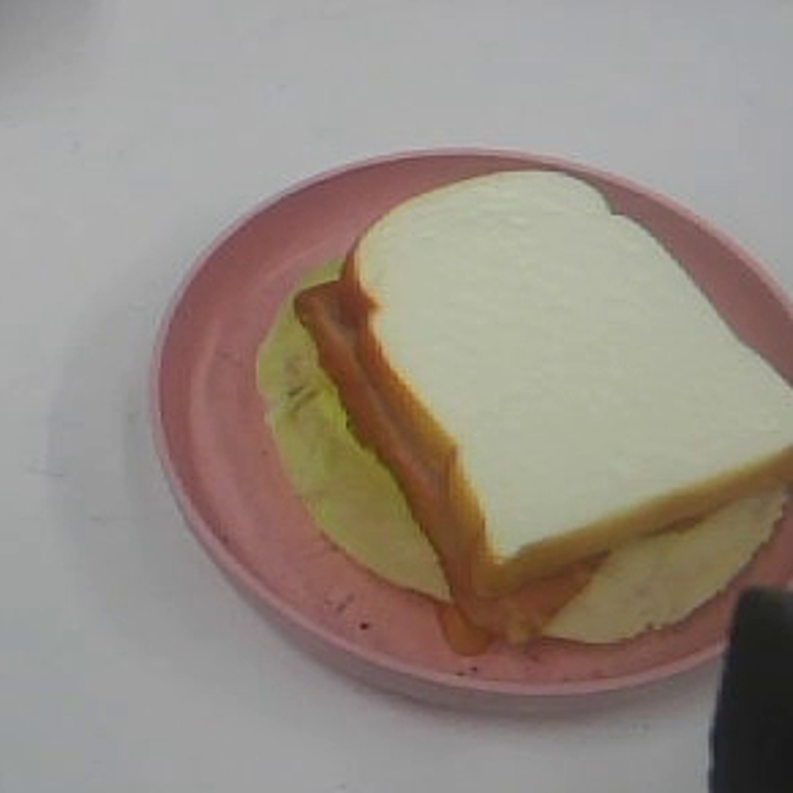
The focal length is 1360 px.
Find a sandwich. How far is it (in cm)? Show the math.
Location: (516, 415)
Edges: (357, 242), (693, 606)
Size in pixels = sqrt((693 - 357)**2 + (606 - 242)**2) = 495 px
True size ~ 14.6 cm
Distance = focal length * true size / size in pixels = 1360 * 14.6 / 495 = 40.1 cm
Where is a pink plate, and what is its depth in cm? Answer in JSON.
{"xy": [371, 628], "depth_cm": 38.9}
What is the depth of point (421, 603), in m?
0.389
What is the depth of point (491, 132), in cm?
53.9
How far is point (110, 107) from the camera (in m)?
0.545
